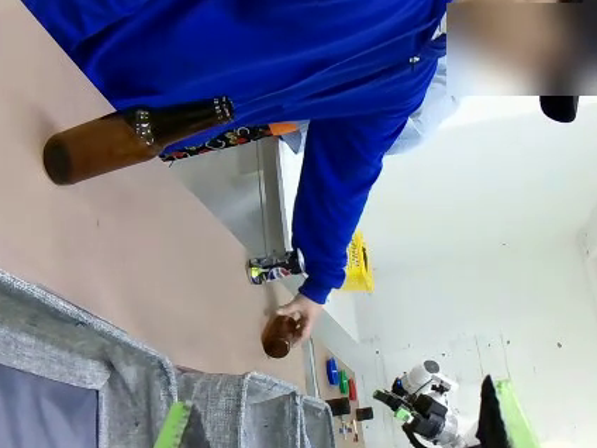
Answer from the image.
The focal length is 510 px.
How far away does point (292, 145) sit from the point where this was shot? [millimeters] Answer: 1598mm
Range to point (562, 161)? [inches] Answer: 102.0in
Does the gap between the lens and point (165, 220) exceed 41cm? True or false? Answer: true
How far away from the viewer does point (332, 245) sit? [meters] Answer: 1.044m
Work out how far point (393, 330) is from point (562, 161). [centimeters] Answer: 191.8cm
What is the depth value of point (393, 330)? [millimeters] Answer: 3893mm
